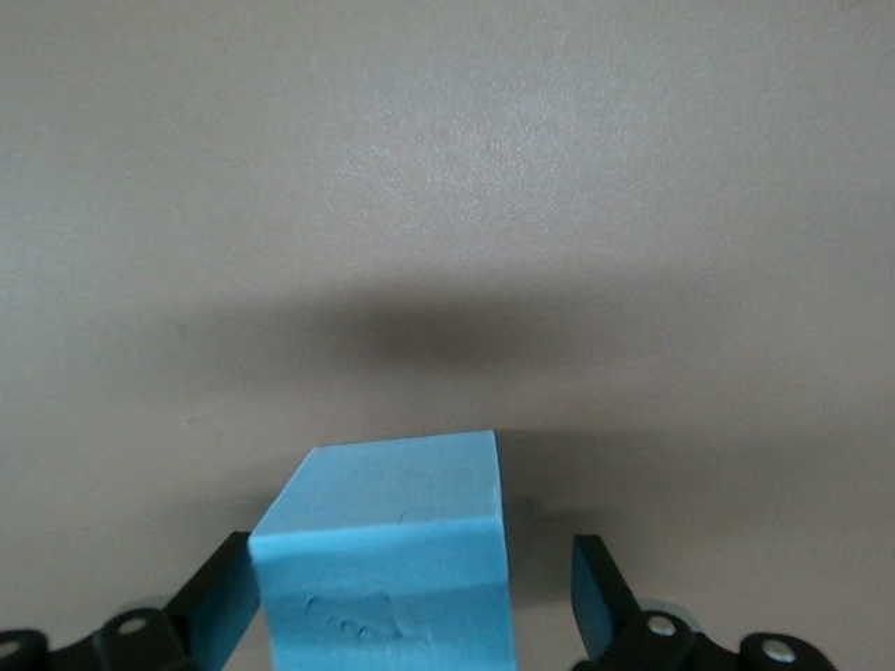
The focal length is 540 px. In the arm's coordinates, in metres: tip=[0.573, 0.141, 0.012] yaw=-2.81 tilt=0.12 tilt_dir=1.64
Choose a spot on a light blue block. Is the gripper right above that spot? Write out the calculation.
Light blue block: at (378, 551)
Where the gripper would land: (417, 546)
Gap right in the picture ≈ -0.004 m
Gap up in the picture ≈ 0.022 m
Picture right, in the arm's axes = (cos(yaw), sin(yaw)) = (cos(-2.81), sin(-2.81)) = (-0.946, -0.326)
Picture up, in the arm's axes = (-sin(yaw), cos(yaw)) = (0.326, -0.946)
Move = gap right × picture right + gap up × picture up = -0.004 × (-0.946, -0.326) + 0.022 × (0.326, -0.946) = (0.011, -0.020) m
Target = tip + move = (0.573, 0.141) + (0.011, -0.020) = (0.584, 0.121) m
Distance to move = √(0.011² + (-0.020)²) = 0.023 m
Lined up (within 0.02 m)? 0.023 ≥ 0.02, so no
